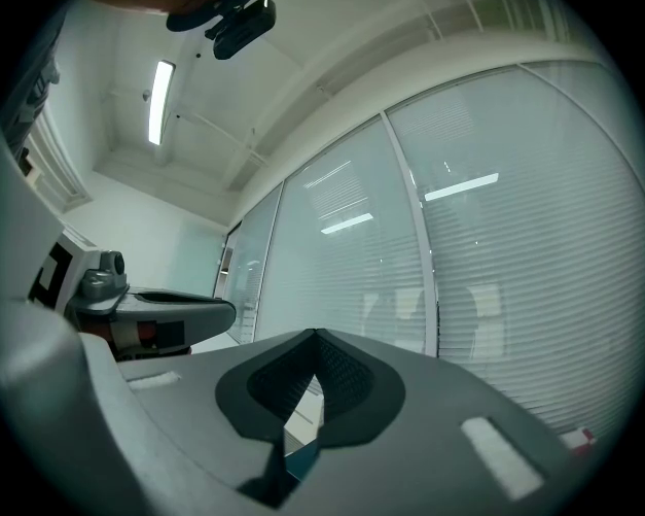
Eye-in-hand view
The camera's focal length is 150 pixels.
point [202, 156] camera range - 1.97 m.
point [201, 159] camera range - 2.02 m.
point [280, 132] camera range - 1.82 m.
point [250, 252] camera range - 1.43 m.
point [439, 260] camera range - 0.41 m.
